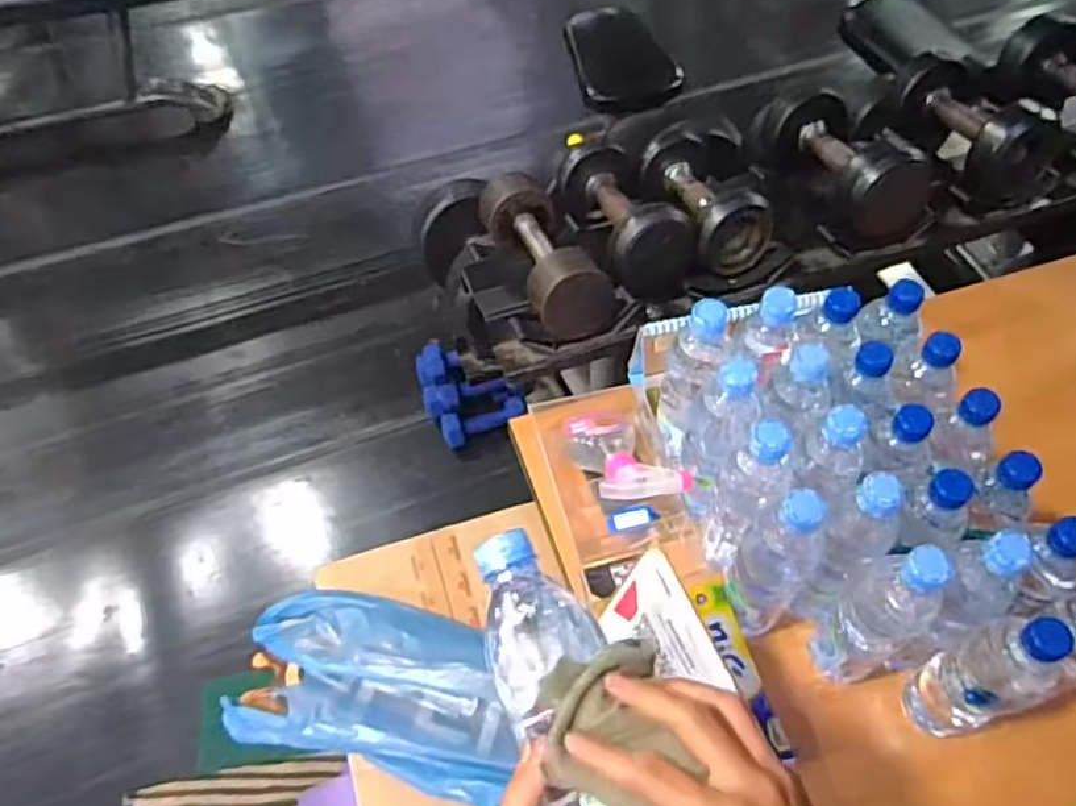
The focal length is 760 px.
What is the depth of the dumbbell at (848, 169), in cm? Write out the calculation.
Endpoints: (766, 103), (920, 226)
Real size ≈ 26.8 cm
Size in pixels = sqrt((920 - 766)^2 + (226 - 103)^2) = 197 px
Depth = focal length * real size / size in pixels = 760 * 26.8 / 197 = 103.4 cm
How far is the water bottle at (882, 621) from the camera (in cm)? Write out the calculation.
Endpoints: (942, 548), (827, 680)
Real size ≈ 15.2 cm
Size in pixels = sqrt((942 - 827)^2 + (680 - 548)^2) = 175 px
Depth = focal length * real size / size in pixels = 760 * 15.2 / 175 = 66.0 cm
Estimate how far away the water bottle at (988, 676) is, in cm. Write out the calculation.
Endpoints: (905, 708), (1075, 641)
Real size ≈ 15.8 cm
Size in pixels = sqrt((1075 - 905)^2 + (708 - 641)^2) = 183 px
Depth = focal length * real size / size in pixels = 760 * 15.8 / 183 = 65.6 cm
